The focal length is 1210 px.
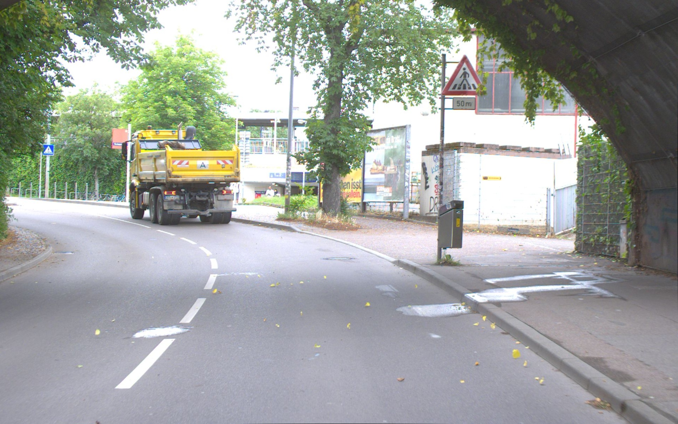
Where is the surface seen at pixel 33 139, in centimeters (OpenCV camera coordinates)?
(-802, -180, 3195)

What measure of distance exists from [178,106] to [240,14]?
3815 centimetres

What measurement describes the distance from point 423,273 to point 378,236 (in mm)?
12235

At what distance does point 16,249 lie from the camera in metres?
27.9

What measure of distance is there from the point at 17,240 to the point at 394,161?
53.3ft

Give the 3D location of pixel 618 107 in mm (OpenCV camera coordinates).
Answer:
(4553, -1603, 19579)

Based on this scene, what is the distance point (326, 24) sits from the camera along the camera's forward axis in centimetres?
3639

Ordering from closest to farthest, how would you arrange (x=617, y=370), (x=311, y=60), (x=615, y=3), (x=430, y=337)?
(x=617, y=370) → (x=430, y=337) → (x=615, y=3) → (x=311, y=60)

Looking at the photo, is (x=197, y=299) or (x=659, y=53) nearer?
(x=659, y=53)

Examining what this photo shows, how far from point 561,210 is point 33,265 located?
18698mm

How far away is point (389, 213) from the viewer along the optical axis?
1720 inches

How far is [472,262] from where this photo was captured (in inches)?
883

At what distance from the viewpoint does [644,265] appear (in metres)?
21.3

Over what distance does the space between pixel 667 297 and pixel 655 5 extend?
12.4 feet

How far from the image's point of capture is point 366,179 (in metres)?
45.7

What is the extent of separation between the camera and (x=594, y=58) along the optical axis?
18.3 metres

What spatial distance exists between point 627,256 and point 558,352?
12243mm

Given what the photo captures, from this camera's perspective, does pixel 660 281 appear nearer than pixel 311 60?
Yes

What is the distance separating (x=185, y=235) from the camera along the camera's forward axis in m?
36.0

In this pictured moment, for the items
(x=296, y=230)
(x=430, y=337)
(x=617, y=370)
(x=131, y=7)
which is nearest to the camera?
(x=617, y=370)

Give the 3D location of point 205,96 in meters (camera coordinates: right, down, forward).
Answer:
(-8.11, -6.85, 74.92)

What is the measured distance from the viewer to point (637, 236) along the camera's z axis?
865 inches

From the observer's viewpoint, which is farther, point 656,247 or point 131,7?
point 131,7
